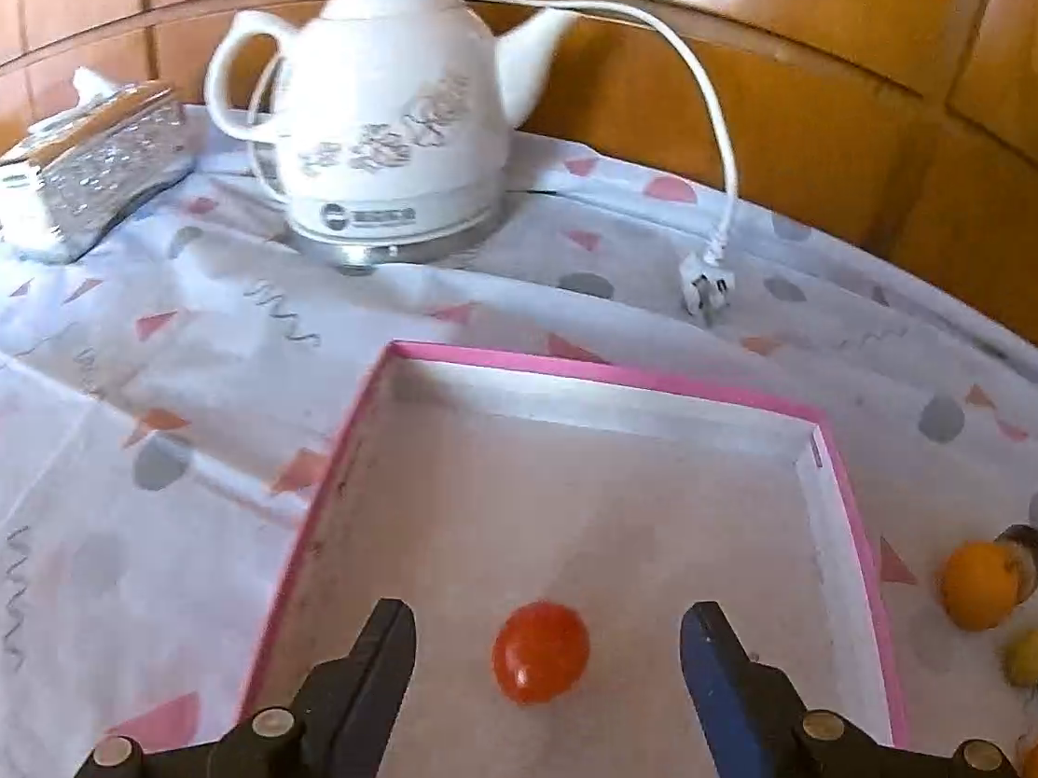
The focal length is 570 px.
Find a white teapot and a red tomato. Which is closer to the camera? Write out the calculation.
White teapot: pixel (397, 101), depth ≈ 24.8 cm
Red tomato: pixel (542, 648), depth ≈ 13.6 cm
Compare the depths: 13.6 < 24.8
Closer: red tomato
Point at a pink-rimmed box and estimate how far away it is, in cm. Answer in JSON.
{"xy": [485, 484], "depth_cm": 21.4}
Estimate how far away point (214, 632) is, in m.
0.164
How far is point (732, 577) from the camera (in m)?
0.199
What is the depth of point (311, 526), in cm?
16.4
